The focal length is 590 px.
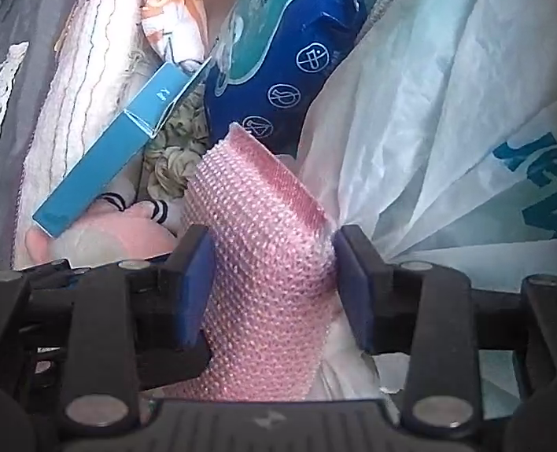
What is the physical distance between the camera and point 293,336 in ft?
0.458

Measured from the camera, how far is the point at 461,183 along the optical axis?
14.6 centimetres

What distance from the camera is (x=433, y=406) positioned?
0.065m

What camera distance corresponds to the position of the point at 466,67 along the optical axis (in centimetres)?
14.5

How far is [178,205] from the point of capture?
37.3 cm

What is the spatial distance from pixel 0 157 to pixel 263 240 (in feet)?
1.749

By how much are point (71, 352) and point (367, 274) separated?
0.055 metres

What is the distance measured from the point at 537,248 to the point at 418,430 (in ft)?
0.285

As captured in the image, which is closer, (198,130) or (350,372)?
(350,372)

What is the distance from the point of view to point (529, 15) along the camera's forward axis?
13.9cm

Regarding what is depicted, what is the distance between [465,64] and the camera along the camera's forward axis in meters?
0.145

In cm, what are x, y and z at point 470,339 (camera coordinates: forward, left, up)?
(7.7, -2.6, -1.6)

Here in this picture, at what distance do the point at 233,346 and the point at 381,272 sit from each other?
51mm

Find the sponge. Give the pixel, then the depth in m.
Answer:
(262, 251), 0.135 m

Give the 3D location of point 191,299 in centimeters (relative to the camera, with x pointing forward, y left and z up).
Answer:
(10.9, 1.6, -1.4)

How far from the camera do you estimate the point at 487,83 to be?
142 millimetres

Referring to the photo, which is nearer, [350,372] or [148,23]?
[350,372]

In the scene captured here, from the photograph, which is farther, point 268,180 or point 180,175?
point 180,175

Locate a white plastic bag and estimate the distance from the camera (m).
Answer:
(498, 110), 0.141 m
